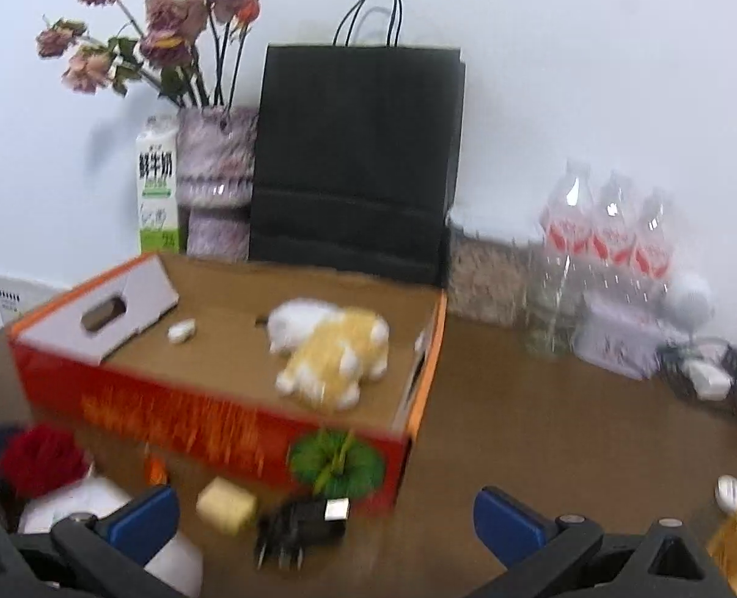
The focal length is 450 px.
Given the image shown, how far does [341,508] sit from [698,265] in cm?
60.4

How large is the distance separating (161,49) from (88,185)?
0.497 meters

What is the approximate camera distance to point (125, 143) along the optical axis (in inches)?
29.64

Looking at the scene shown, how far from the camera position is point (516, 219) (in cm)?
60.4

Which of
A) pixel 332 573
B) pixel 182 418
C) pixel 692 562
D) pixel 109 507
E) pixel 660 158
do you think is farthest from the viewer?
pixel 660 158

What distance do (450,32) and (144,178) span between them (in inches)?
19.74

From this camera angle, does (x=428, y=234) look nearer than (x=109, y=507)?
No

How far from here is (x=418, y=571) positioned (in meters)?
0.224

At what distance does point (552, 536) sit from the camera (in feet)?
0.276

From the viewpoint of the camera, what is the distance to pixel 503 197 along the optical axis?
0.604 m

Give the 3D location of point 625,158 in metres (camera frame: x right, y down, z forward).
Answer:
(0.348, -0.204, 0.528)

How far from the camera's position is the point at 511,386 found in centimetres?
42.7

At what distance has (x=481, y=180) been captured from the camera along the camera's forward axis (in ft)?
1.987

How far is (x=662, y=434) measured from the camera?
0.376 metres

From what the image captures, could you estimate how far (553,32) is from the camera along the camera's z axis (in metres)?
0.499

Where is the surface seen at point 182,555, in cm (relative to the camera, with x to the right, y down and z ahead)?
(-8.6, 11.7, 17.4)

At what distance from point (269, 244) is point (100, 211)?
19.15 inches

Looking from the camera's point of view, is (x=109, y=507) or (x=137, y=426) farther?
(x=137, y=426)

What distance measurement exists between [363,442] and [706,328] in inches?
23.06

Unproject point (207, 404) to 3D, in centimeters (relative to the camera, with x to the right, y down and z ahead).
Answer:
(-9.5, 6.1, 25.1)

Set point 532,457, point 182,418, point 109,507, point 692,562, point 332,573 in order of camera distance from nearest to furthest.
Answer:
point 692,562, point 109,507, point 332,573, point 182,418, point 532,457

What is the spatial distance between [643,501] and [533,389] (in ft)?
0.535

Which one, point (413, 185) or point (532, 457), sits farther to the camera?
point (413, 185)
